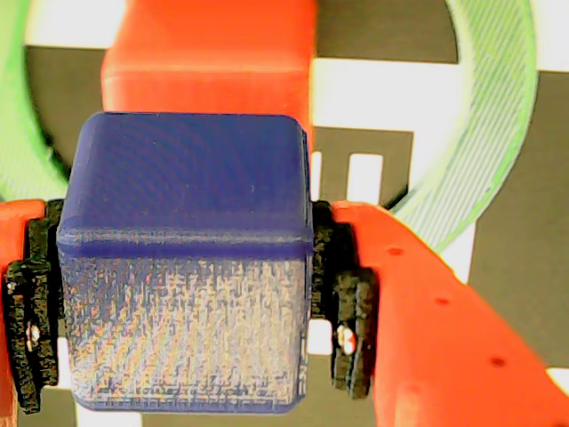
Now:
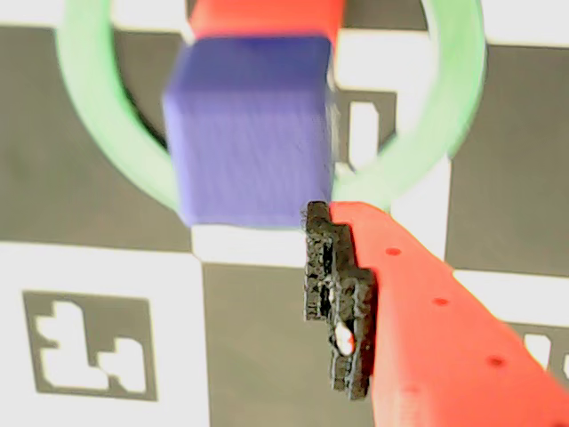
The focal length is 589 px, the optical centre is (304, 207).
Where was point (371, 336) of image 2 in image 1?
on the gripper
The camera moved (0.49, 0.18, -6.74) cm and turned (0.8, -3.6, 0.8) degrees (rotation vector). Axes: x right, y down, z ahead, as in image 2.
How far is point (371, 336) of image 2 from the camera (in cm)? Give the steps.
Same point in image 1: it moves with the camera, so can't triangulate
Depth ≈ 9.9 cm
